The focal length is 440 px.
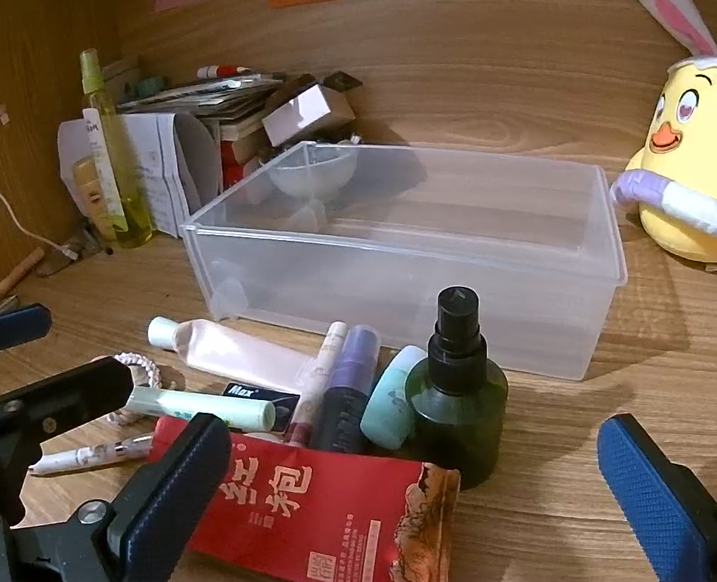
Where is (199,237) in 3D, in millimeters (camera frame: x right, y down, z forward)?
(-102, -34, 265)

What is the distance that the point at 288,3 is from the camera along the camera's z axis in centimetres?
40.9

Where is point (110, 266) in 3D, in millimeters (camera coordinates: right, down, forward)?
(-262, -26, 408)

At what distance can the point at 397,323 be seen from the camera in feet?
0.809

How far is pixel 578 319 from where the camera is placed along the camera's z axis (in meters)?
0.196

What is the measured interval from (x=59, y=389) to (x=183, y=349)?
15.8 centimetres

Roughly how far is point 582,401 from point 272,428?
16.5 cm

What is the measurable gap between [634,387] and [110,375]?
0.834ft

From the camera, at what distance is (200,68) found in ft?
1.592

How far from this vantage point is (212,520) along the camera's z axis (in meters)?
0.156

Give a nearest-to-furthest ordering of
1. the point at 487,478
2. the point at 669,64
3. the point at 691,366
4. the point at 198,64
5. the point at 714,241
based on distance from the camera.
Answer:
the point at 487,478 → the point at 691,366 → the point at 714,241 → the point at 669,64 → the point at 198,64

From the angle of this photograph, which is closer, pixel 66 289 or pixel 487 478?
pixel 487 478

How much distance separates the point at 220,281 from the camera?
286mm

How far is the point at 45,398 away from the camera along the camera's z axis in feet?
0.359

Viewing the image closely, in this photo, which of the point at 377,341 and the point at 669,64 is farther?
the point at 669,64

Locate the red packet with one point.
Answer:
(342,528)

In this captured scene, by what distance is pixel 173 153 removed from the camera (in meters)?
0.366

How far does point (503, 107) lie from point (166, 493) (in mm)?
438
